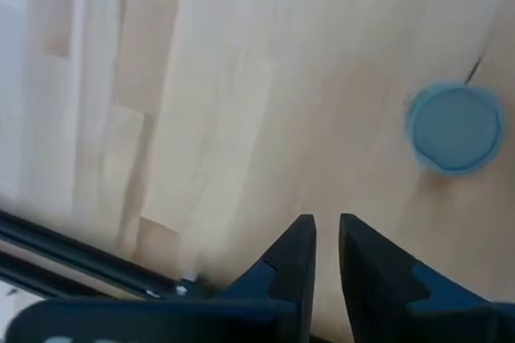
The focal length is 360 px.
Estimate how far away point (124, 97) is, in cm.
32.9
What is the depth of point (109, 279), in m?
0.375
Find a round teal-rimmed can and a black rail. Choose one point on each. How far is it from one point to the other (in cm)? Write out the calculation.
Round teal-rimmed can: pixel (454, 128), depth ~ 25.6 cm
Black rail: pixel (43, 237), depth ~ 38.4 cm
Offset in the image plane ~ 40.0 cm
Depth offset = 38.4 - 25.6 = 12.8 cm
Total distance = sqrt(offset in the image plane**2 + depth offset**2) = sqrt(40.0**2 + 12.8**2) = 42.0 cm
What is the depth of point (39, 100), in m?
0.346
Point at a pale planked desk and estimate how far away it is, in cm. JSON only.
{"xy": [211, 96], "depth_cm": 31.3}
